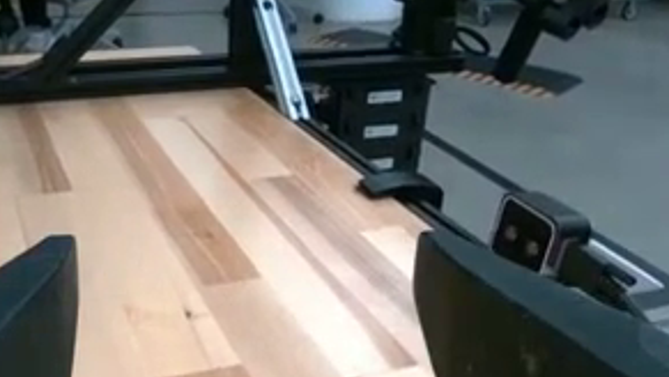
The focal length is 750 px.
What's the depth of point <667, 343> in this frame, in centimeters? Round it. approximately 8 cm
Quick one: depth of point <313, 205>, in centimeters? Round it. approximately 56 cm
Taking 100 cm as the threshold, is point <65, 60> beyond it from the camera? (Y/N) N
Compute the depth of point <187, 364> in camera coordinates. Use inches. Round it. approximately 15 in
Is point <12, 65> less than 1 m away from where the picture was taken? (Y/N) Y
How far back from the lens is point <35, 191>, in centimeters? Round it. approximately 53 cm
